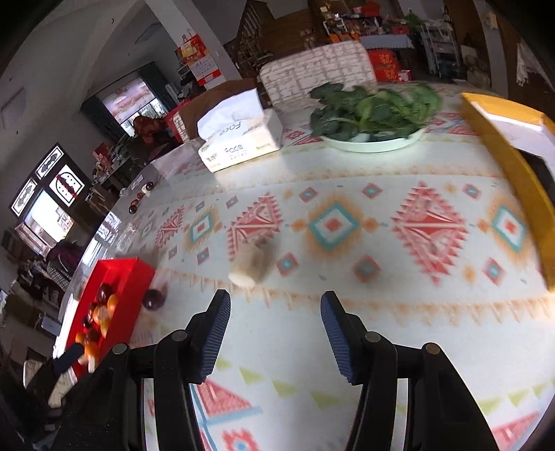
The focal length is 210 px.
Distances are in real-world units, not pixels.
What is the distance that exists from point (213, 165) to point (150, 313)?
0.891ft

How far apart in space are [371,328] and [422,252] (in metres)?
0.073

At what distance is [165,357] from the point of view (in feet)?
0.196

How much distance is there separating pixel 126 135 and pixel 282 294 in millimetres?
4717

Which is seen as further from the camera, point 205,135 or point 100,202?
point 100,202

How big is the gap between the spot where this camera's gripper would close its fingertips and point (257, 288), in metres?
0.063

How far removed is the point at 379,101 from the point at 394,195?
118 millimetres

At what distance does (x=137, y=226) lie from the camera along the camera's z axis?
0.430 meters

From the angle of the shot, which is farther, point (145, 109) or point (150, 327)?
point (145, 109)

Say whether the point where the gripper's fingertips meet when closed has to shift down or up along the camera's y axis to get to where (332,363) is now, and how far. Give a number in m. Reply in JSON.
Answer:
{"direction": "down", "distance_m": 0.048}

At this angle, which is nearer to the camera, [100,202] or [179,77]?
[100,202]

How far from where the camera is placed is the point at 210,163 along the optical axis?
0.361 metres

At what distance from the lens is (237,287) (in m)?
0.200

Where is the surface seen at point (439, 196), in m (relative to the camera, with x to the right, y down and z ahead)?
(0.160, -0.042, 0.158)

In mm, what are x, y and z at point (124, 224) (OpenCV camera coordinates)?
(-430, -42, 500)

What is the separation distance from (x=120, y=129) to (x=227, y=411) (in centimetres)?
648.0

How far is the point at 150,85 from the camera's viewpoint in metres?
4.429

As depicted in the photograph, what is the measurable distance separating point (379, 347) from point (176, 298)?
0.744 ft

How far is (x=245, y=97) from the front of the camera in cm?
29.3

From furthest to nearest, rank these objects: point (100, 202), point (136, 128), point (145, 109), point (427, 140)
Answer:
1. point (145, 109)
2. point (100, 202)
3. point (136, 128)
4. point (427, 140)

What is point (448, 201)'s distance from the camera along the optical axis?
15.0cm

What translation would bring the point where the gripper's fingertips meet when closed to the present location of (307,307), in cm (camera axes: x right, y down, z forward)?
(2.5, 1.6, 3.0)

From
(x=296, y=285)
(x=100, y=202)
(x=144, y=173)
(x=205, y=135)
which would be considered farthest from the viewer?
(x=100, y=202)

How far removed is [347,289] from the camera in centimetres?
15.4

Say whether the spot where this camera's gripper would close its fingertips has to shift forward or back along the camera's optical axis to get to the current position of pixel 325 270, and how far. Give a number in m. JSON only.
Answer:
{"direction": "forward", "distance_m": 0.042}

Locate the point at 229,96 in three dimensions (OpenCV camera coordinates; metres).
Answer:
(-0.185, -0.586, 0.716)

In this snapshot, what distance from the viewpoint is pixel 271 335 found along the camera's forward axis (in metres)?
0.156
